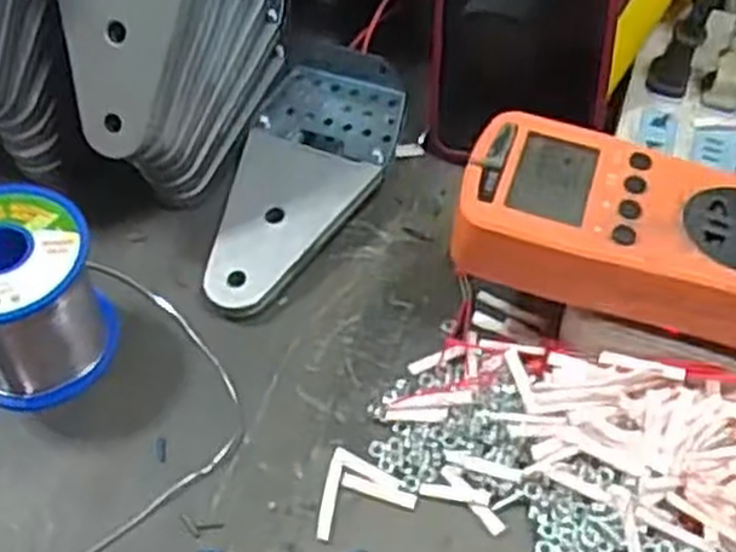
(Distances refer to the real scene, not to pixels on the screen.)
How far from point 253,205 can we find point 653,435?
0.647 feet

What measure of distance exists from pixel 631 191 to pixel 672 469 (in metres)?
0.10

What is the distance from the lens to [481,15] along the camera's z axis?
0.88 m

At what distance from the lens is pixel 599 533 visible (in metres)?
0.33

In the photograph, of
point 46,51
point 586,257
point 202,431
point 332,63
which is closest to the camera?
point 586,257

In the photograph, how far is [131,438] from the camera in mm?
356

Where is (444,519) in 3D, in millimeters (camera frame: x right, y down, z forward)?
(28, 91, 334)

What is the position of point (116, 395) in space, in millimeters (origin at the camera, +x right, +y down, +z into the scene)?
(-104, 50, 368)

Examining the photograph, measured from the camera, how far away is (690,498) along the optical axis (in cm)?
32.4

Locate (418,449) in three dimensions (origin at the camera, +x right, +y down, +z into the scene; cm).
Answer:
(1.9, 6.7, 34.8)

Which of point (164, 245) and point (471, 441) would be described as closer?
point (471, 441)

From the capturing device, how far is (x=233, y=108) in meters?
0.43

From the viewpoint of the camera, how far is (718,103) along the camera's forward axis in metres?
0.42

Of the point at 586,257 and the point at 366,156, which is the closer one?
the point at 586,257

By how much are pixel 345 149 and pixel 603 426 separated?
177 millimetres

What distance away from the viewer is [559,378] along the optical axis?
349 millimetres

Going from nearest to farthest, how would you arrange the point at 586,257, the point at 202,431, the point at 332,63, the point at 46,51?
the point at 586,257 → the point at 202,431 → the point at 46,51 → the point at 332,63

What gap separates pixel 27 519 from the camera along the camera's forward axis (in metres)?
0.33

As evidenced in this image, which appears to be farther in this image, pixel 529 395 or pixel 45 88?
pixel 45 88

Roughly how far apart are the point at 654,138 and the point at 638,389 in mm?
132

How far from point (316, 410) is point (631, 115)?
204mm

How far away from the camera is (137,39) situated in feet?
1.18

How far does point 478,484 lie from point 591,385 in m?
0.06
